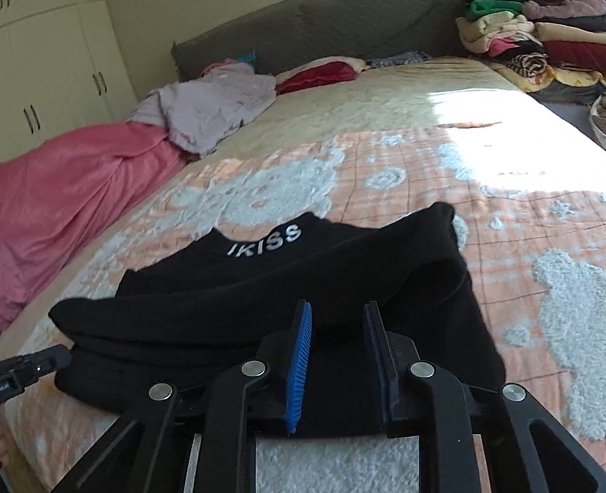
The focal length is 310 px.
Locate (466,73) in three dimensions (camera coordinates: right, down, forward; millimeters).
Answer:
(618, -671, 917)

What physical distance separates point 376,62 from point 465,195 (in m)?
1.539

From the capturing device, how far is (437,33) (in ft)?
4.571

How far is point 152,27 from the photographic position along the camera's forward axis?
6.328 ft

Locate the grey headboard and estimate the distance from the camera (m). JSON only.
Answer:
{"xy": [320, 28], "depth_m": 1.608}

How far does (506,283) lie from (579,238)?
113mm

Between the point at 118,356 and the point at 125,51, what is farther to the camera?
the point at 125,51

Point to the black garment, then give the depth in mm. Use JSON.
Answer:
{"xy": [260, 307], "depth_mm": 232}

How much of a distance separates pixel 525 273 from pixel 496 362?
11.6 cm

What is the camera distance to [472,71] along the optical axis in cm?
91.6

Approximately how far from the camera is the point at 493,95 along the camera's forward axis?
63.2 cm

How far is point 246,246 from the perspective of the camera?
1.191 ft

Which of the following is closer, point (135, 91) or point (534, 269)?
point (534, 269)

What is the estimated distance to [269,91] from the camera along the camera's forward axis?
1446 mm

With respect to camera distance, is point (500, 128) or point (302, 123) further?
point (302, 123)

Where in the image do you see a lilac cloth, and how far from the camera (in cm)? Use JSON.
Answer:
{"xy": [215, 107], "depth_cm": 101.7}

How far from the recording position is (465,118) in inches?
21.48

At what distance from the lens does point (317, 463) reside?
16.0cm

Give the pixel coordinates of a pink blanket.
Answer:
(56,197)

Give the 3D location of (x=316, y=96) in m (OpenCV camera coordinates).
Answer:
(0.044, -0.626, 1.170)

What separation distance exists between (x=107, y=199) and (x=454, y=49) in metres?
1.933
